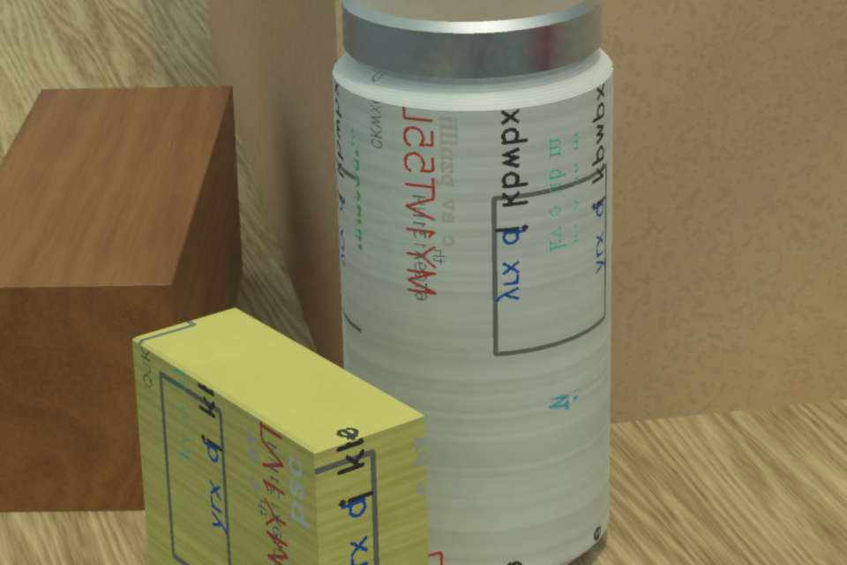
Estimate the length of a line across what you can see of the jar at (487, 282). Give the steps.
True size: about 6.8 cm
Edge pixels: (341, 282), (610, 282)
Size in the image = 610 - 341 = 269 px
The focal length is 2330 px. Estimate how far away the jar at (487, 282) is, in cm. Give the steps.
Depth = focal length * true size / size in the image = 2330 * 6.8 / 269 = 58.9 cm
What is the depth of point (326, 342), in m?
0.711
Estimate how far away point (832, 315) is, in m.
0.685
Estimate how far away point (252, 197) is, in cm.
86.9
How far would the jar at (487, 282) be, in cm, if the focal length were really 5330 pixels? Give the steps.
Depth = focal length * true size / size in the image = 5330 * 6.8 / 269 = 134.7 cm
